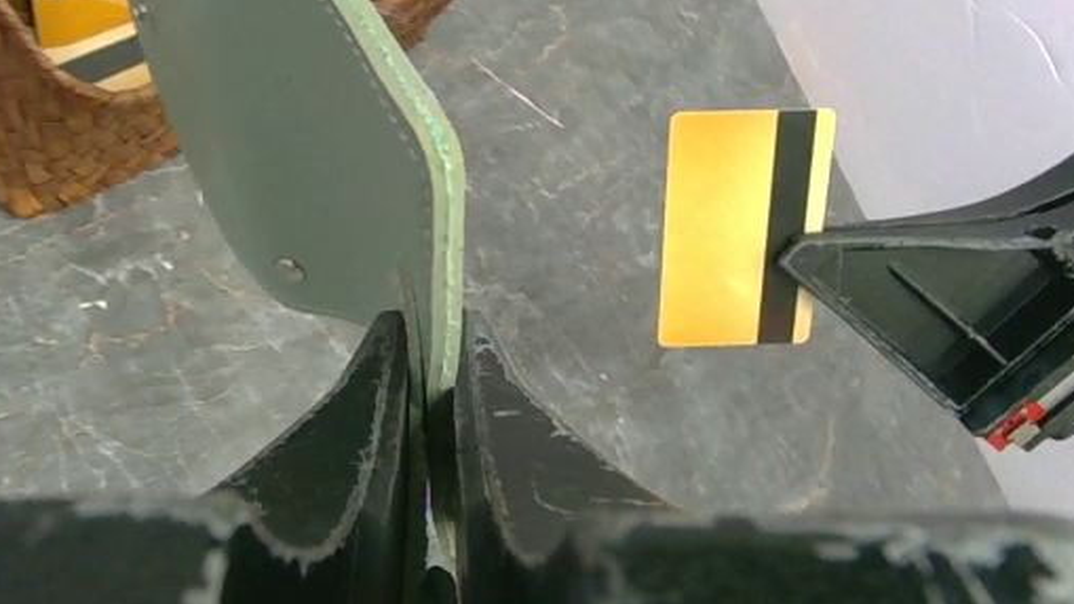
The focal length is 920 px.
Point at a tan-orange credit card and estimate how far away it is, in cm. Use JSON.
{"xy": [743, 227], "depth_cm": 30.8}
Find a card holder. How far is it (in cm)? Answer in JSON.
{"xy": [275, 112], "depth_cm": 15.6}
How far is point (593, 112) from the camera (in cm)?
57.9
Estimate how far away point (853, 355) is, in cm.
64.6
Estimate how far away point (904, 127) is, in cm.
77.1
